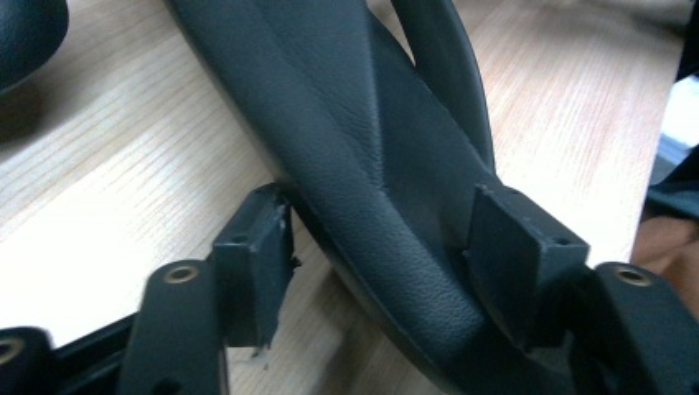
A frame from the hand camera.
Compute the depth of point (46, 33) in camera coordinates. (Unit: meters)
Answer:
0.122 m.
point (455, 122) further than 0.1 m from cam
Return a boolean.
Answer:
True
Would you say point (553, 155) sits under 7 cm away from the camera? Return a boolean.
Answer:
False
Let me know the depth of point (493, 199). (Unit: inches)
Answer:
3.5 in.
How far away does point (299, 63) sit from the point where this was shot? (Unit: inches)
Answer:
3.6 in.
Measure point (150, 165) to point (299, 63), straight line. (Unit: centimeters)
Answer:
8.9 cm.
